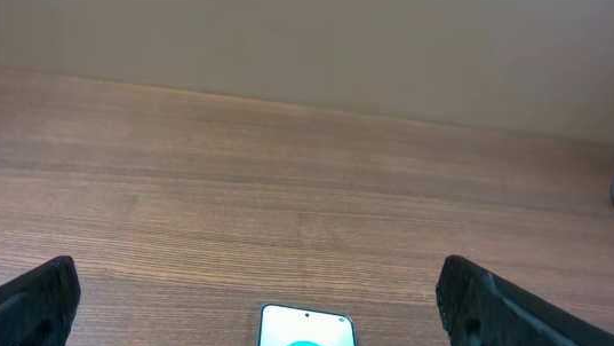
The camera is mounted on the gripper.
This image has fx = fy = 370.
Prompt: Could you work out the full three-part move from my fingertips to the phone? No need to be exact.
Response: 0.03 m right, 0.16 m down, 0.11 m forward

